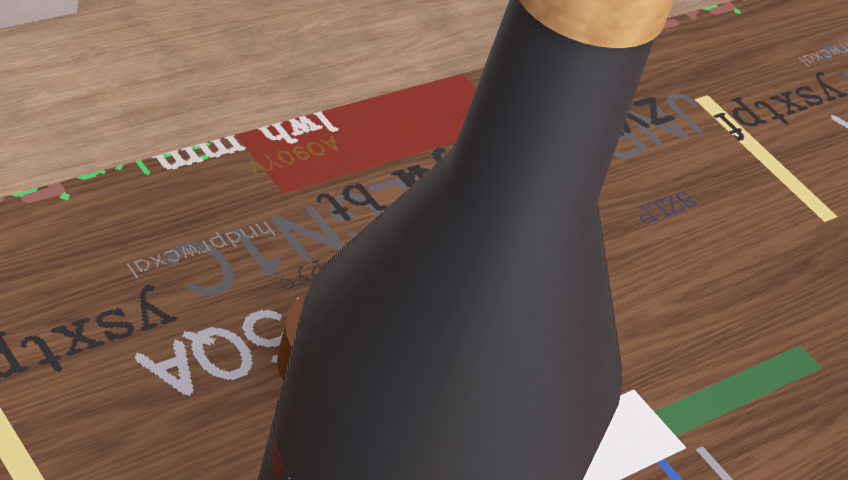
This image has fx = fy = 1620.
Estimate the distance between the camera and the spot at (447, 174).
around 33.4 cm

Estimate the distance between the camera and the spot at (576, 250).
around 33.3 cm

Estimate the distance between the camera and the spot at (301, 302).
around 60.2 cm

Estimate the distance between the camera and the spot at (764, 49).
around 83.3 cm

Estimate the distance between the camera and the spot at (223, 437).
around 57.3 cm

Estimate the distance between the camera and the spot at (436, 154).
around 71.2 cm

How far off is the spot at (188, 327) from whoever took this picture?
around 60.6 cm

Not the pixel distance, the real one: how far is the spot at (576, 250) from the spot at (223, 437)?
around 27.0 cm

